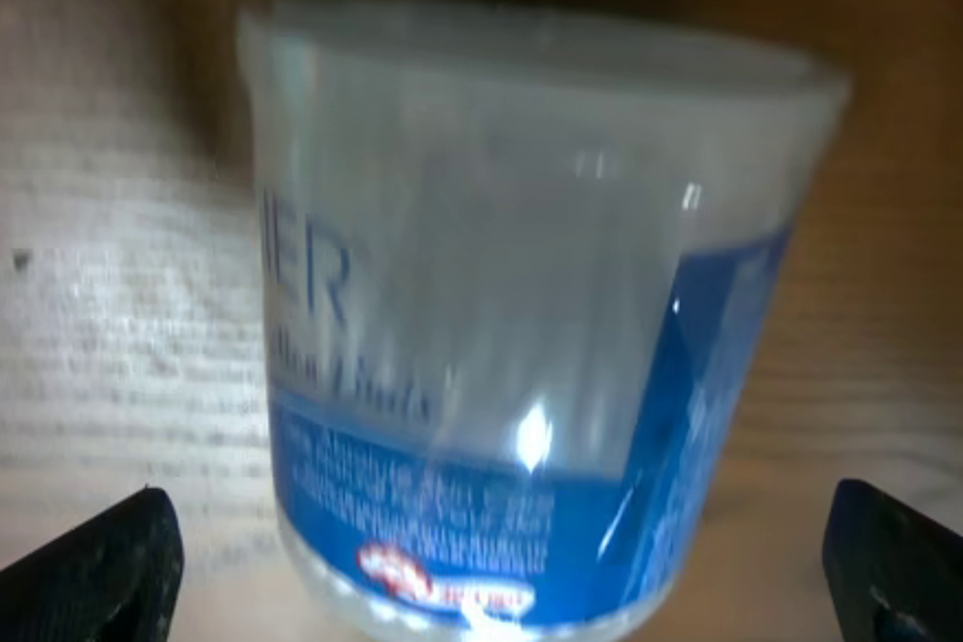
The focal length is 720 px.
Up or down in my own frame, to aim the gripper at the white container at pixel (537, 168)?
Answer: up
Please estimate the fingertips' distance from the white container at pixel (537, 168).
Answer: ~5.0 centimeters
